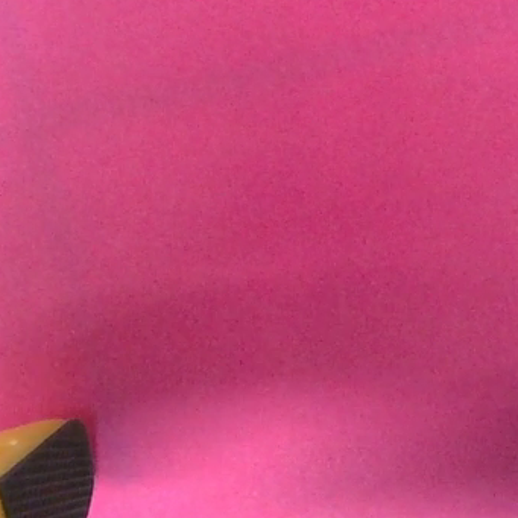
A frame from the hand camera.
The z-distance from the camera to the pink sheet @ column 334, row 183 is 8.8 cm.
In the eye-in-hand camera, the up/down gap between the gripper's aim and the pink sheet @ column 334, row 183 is 3.9 cm up.
